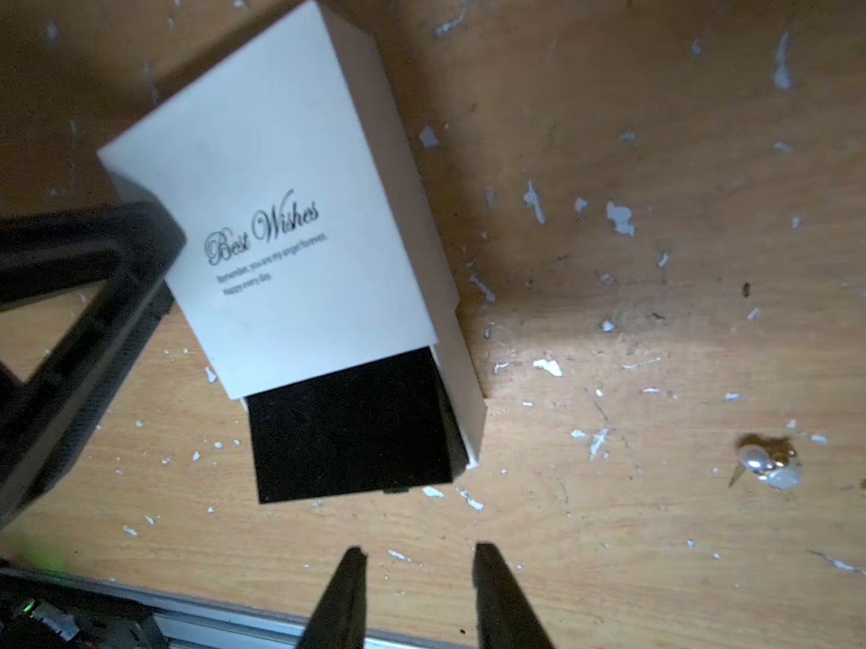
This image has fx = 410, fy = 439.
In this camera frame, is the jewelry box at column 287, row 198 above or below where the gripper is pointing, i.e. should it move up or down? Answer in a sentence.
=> In the gripper's camera frame, the direction toward the jewelry box at column 287, row 198 is up.
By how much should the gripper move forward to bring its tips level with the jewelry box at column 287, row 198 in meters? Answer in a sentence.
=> The approach depth from the fingertips to the jewelry box at column 287, row 198 is about 0.045 meters.
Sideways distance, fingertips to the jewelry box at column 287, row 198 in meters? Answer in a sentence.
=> Laterally, the jewelry box at column 287, row 198 lies away from the gripper tips by 0.035 meters left.
